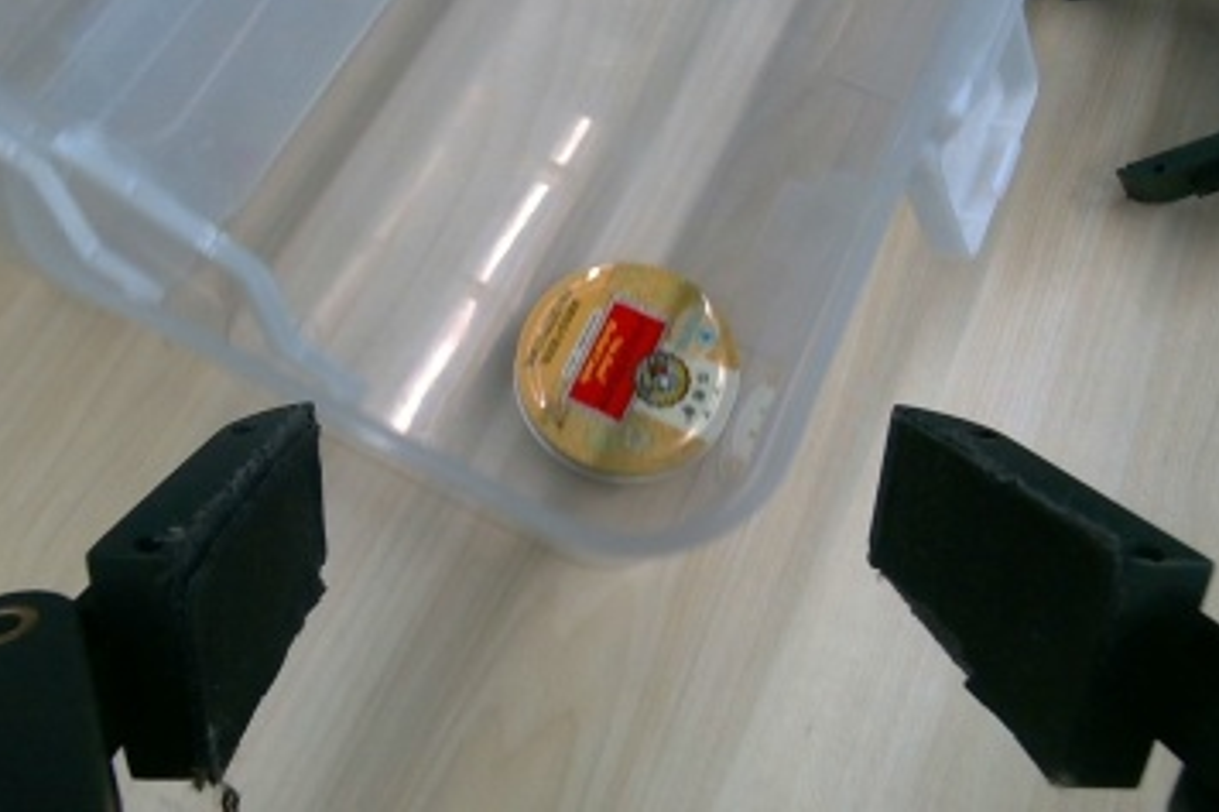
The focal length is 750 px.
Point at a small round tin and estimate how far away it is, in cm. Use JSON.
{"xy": [628, 368], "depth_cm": 23.2}
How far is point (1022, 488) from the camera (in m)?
0.07
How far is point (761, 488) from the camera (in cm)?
24.5
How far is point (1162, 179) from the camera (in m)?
0.25
